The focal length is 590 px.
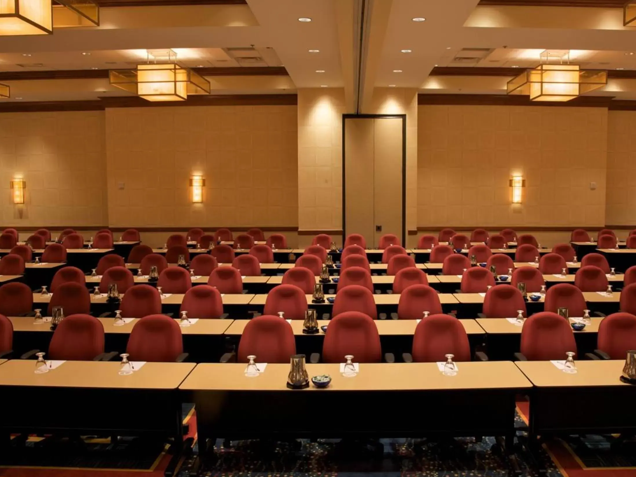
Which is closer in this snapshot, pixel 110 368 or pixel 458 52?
pixel 110 368

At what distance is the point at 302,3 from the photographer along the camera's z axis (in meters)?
7.43

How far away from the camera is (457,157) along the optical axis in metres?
15.6

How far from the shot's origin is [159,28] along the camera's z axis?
8955 mm

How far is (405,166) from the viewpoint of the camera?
14.4 m

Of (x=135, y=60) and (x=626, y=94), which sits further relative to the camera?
(x=626, y=94)

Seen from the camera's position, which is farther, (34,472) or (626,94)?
(626,94)

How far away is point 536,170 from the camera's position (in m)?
15.6

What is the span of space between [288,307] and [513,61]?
28.8 feet

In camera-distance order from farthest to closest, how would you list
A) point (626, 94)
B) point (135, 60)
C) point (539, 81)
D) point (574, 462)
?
point (626, 94) > point (135, 60) > point (539, 81) > point (574, 462)

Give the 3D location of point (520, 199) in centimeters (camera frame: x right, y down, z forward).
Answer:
(545, -105, 1552)

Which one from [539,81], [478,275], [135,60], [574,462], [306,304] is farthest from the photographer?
[135,60]

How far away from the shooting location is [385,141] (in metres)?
14.4

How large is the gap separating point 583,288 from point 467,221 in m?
7.48

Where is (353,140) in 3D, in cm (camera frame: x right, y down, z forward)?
(87, -237, 1435)

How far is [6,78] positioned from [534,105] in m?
13.2

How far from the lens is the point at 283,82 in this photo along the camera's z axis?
14.5 m

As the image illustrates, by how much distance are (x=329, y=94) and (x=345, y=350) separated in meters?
9.94

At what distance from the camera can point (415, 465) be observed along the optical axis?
4.65 meters

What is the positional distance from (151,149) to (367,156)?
5.95 meters

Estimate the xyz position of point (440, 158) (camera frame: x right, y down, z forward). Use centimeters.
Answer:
(328, -213, 1562)

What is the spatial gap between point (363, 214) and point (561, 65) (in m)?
5.86

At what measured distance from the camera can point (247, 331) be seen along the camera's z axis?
17.7 feet
